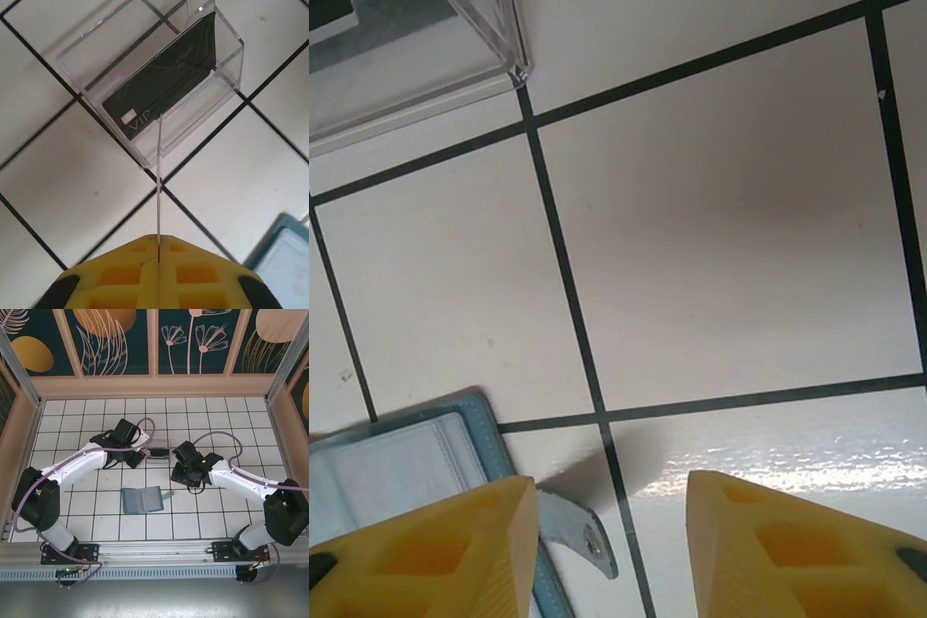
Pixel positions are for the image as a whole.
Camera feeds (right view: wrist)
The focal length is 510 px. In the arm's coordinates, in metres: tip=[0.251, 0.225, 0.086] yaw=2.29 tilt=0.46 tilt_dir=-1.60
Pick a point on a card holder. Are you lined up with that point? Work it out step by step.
Card holder: pixel (331, 488)
Going straight down, the gripper lands at: (687, 385)
Gap right in the image ~ -0.146 m
Gap up in the image ~ -0.054 m
Image right, in the arm's axes = (cos(yaw), sin(yaw)) = (cos(2.29), sin(2.29)) = (-0.659, 0.752)
Image up, in the arm's axes = (-sin(yaw), cos(yaw)) = (-0.752, -0.659)
Move = gap right * image right + gap up * image up = -0.146 * (-0.659, 0.752) + (-0.054) * (-0.752, -0.659) = (0.137, -0.074) m
New position = tip + move = (0.251, 0.225) + (0.137, -0.074) = (0.388, 0.151) m
Distance to move = sqrt(0.137**2 + (-0.074)**2) = 0.156 m
Lined up (within 0.02 m)? 0.156 >= 0.02, so no
